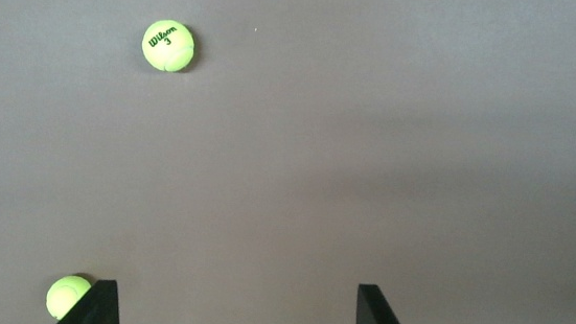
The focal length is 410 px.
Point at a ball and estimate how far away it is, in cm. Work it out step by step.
Position in the image: (168, 45)
Edges: (142, 45), (193, 45)
Apparent span = 193 - 142 = 51 px
True span ≈ 6.8 cm
Depth = focal length × true span / apparent span = 410 × 6.8 / 51 = 54.7 cm
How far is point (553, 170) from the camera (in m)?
0.631
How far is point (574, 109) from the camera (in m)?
0.611
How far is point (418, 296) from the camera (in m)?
0.672
